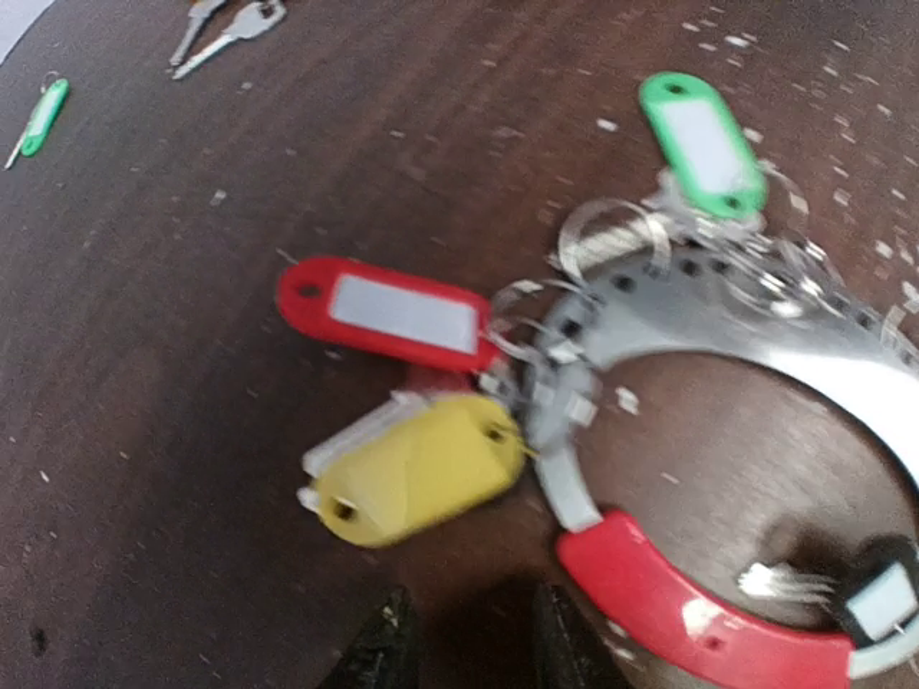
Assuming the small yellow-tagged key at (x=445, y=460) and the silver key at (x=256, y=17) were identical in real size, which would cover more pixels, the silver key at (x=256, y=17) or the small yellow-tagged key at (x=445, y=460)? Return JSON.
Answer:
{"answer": "the small yellow-tagged key"}
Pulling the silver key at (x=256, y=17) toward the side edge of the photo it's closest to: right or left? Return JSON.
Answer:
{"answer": "left"}
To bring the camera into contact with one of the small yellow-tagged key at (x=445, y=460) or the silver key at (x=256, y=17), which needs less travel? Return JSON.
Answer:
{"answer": "the small yellow-tagged key"}
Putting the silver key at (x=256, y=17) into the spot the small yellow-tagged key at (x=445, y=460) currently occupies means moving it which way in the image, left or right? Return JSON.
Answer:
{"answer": "right"}
